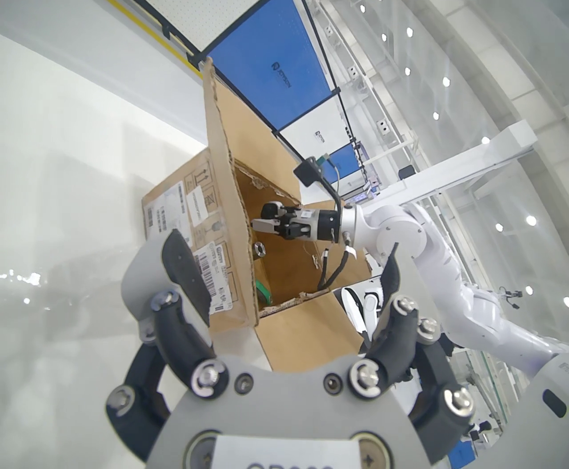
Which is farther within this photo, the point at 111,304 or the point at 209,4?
the point at 209,4

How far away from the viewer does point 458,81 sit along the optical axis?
432.6cm

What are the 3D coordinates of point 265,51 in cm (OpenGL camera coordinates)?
(-25.2, 184.3, -206.1)

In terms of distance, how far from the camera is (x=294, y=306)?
320 millimetres

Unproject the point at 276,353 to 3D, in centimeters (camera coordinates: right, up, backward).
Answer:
(-1.5, -12.8, -22.5)

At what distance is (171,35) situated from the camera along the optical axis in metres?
1.787

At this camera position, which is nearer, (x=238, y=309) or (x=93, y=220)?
(x=238, y=309)

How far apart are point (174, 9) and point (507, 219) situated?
6.758 m

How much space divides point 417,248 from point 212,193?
302 millimetres

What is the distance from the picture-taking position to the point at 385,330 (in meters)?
0.075

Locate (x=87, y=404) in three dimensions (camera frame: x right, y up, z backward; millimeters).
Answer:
(-206, -172, -194)

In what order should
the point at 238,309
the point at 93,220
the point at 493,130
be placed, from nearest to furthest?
the point at 238,309 → the point at 93,220 → the point at 493,130

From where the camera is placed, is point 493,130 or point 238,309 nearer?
point 238,309

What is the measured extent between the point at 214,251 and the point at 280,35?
2578 mm

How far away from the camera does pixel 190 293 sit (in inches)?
3.57

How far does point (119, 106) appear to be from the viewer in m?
0.360

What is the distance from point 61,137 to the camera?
0.264 meters

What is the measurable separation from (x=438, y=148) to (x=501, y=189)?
5.552 ft

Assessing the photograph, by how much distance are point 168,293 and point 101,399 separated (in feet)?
0.823

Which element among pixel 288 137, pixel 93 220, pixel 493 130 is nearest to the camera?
pixel 93 220

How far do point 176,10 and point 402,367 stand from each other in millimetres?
2567

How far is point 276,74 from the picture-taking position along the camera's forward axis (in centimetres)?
233.1

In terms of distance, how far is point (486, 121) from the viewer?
162.82 inches
